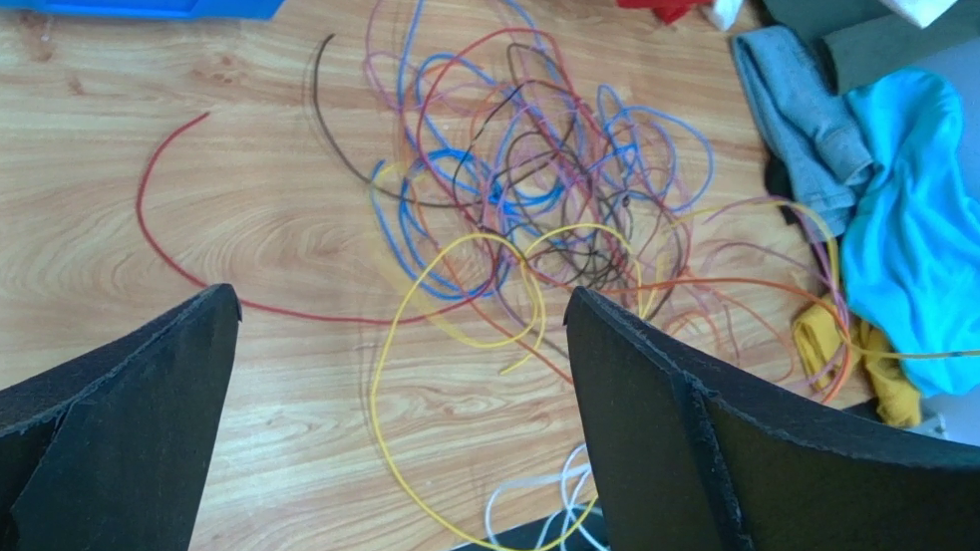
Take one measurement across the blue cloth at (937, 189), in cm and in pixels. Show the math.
Real span ≈ 26.7 cm
Opposite edges: (937, 76), (937, 352)
Apparent span = 352 − 76 = 276 px
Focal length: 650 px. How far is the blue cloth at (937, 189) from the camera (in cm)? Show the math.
Distance = focal length × real span / apparent span = 650 × 26.7 / 276 = 62.9 cm
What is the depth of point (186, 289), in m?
0.32
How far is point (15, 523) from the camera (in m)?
0.06
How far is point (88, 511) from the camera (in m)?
0.08
